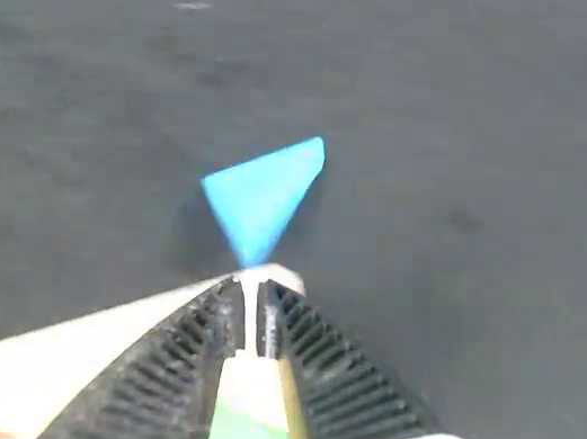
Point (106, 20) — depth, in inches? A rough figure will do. That's 6 inches.
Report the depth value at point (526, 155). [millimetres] Roughly 186 millimetres from the viewpoint.
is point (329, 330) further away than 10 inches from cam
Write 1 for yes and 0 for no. 0
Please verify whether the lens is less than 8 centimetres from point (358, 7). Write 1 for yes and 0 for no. 0
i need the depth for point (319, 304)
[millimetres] I'd estimate 181 millimetres.
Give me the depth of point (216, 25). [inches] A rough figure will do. Maybe 6 inches.
